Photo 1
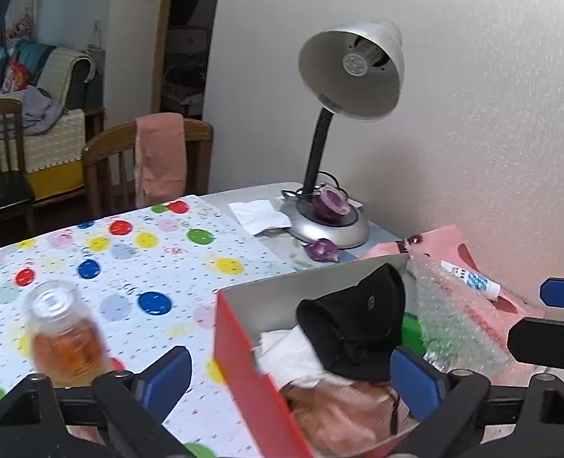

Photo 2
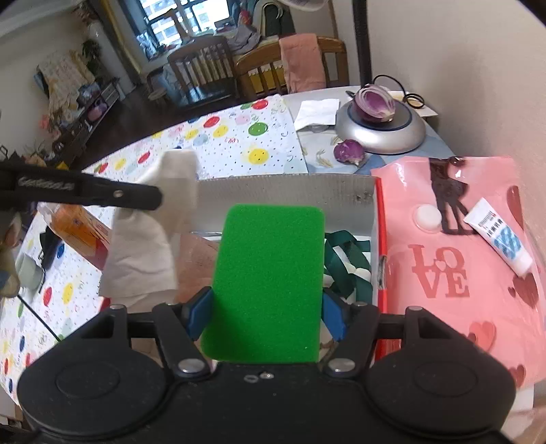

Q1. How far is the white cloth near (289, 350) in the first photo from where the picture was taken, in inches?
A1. 13.4

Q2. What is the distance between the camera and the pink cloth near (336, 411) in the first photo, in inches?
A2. 11.6

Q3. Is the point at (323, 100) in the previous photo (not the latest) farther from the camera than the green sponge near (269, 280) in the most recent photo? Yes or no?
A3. yes

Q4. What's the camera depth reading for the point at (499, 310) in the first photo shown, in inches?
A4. 22.5

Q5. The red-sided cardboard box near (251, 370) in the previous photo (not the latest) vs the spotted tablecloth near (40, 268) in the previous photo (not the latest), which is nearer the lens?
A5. red-sided cardboard box

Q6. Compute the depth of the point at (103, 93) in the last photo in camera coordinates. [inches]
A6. 118.2

